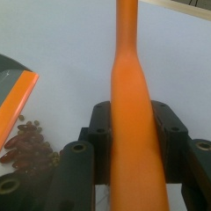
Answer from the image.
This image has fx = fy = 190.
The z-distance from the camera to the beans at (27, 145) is 16.1 cm.
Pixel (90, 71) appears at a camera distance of 22.6 cm.
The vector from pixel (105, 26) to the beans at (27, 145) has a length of 21.9 cm.
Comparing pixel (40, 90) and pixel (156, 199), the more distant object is pixel (40, 90).
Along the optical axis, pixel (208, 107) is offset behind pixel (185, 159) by 12.0 cm.
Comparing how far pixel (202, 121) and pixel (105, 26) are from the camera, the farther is pixel (105, 26).
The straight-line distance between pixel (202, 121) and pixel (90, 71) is 13.1 cm.
